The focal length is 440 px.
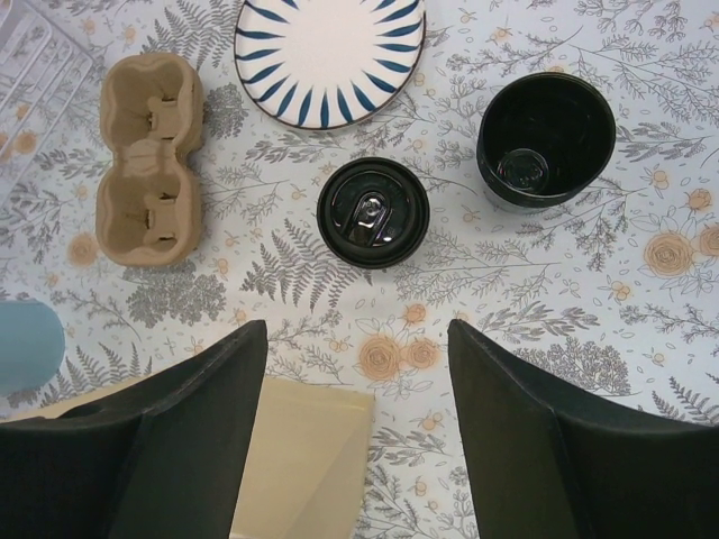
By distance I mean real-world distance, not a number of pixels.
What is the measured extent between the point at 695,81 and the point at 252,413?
0.482 meters

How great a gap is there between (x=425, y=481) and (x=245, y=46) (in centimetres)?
48.5

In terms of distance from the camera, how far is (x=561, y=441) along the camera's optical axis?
66mm

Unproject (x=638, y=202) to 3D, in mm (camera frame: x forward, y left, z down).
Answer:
(401, -256, -66)

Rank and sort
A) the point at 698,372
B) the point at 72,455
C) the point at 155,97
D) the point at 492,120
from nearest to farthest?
the point at 72,455, the point at 492,120, the point at 698,372, the point at 155,97

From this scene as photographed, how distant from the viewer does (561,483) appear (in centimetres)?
6.6

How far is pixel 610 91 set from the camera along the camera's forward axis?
41.1cm

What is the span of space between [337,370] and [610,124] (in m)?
0.313

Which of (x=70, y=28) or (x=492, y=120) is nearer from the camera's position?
(x=492, y=120)

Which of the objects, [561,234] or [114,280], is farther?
[114,280]

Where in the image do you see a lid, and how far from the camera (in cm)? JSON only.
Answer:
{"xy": [373, 213], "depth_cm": 33.9}

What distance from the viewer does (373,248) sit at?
0.333m

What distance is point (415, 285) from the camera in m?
0.435

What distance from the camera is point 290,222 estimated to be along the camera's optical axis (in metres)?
0.463

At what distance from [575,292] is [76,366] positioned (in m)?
0.541

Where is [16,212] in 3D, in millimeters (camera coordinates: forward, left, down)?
(531, 419, -75)

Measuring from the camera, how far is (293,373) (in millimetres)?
453

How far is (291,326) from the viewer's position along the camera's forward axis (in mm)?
456
